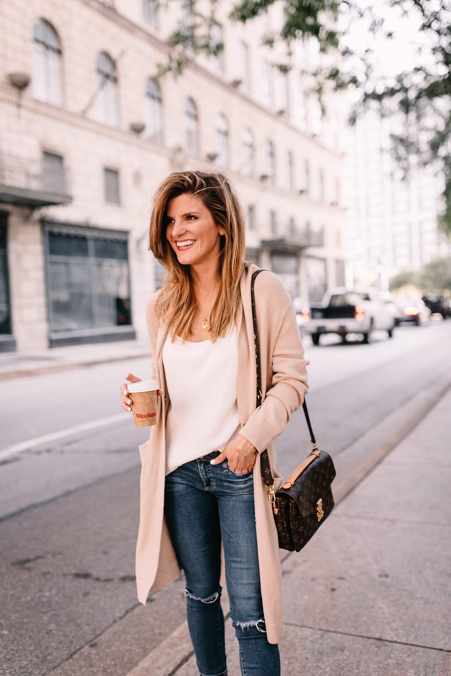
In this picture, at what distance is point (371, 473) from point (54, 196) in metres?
16.7

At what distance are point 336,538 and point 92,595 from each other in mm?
1468

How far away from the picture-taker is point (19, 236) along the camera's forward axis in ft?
65.2

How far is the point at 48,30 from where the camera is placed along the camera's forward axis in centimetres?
2128

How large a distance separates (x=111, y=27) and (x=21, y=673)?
25.5m

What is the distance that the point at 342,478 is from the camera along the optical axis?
5020mm

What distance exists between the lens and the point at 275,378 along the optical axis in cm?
203

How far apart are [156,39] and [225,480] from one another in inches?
1097

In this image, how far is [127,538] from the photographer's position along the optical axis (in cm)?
405

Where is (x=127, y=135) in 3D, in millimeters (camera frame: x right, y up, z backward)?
(-3850, 7994, -24781)

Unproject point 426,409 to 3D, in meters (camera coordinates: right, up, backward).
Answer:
(2.61, -0.93, -8.19)

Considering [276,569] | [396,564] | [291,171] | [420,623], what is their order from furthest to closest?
[291,171]
[396,564]
[420,623]
[276,569]

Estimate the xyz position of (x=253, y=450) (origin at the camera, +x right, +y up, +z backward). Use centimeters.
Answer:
(9, -34, -190)

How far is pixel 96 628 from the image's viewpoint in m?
2.99

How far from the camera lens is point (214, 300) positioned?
2.06 metres

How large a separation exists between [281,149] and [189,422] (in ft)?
127

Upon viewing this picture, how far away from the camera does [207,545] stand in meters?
2.10

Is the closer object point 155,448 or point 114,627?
point 155,448

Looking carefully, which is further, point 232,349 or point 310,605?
point 310,605

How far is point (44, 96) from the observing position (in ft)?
70.0

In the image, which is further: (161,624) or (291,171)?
(291,171)

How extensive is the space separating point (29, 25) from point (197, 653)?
22189 millimetres

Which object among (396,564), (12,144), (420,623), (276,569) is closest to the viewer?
(276,569)
